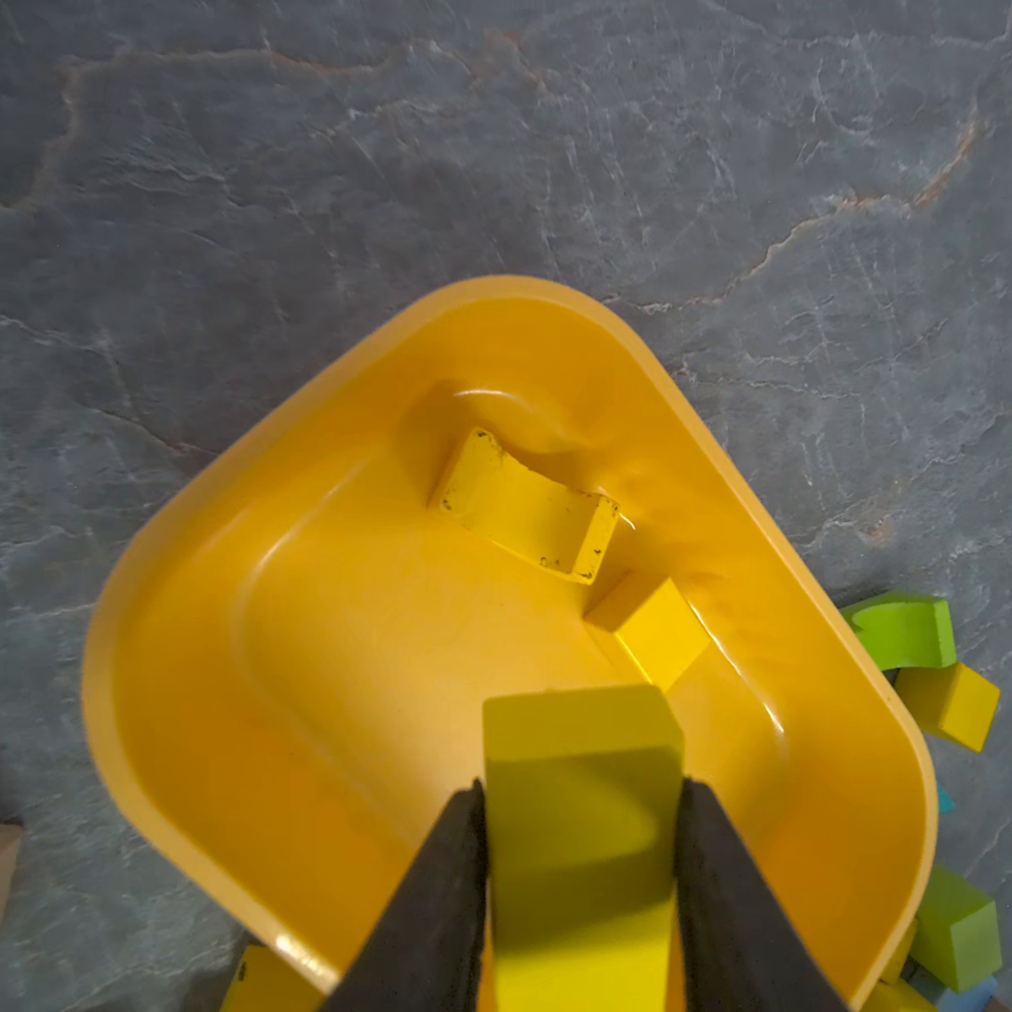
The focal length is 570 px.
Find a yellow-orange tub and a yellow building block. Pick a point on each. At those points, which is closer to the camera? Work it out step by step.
Yellow-orange tub: pixel (309, 630), depth ≈ 18.9 cm
Yellow building block: pixel (585, 753), depth ≈ 7.9 cm
Depths: 7.9 < 18.9
Closer to the camera: yellow building block
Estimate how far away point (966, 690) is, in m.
0.251
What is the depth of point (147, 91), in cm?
18.1
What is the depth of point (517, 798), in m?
0.079
